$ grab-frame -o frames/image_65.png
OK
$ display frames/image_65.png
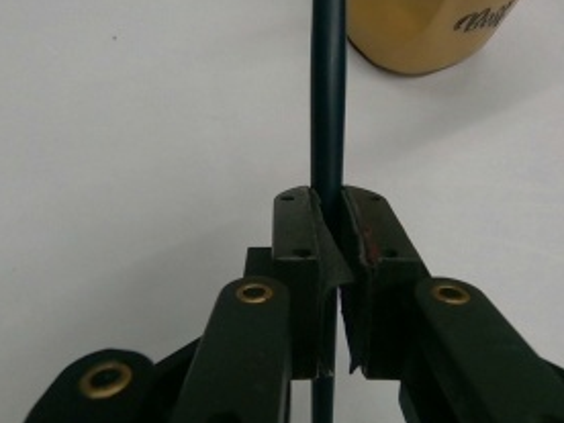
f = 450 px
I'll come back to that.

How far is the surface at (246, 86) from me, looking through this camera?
~19 centimetres
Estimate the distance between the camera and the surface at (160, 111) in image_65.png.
~18 centimetres
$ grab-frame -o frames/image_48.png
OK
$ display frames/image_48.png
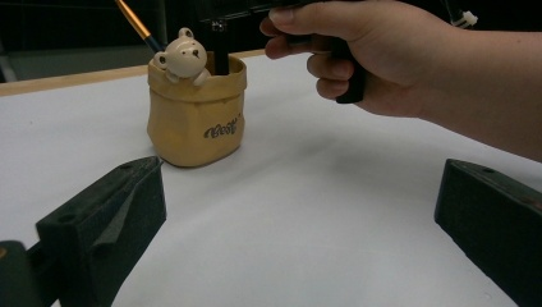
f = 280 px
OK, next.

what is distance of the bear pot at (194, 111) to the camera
~21 centimetres
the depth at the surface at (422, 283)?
~17 centimetres
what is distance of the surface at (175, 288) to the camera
~15 centimetres
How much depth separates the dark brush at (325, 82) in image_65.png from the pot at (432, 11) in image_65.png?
~9 centimetres
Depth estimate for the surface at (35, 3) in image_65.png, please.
~19 centimetres
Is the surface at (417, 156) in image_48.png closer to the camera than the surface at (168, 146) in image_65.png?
no
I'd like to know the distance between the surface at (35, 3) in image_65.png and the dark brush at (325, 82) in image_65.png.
~17 centimetres
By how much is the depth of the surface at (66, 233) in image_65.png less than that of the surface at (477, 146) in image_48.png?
20 centimetres
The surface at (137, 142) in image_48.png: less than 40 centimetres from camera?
yes
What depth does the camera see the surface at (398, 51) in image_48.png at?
~19 centimetres
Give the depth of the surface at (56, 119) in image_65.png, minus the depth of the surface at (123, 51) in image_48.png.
-140 centimetres
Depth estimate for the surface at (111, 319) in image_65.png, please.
~14 centimetres
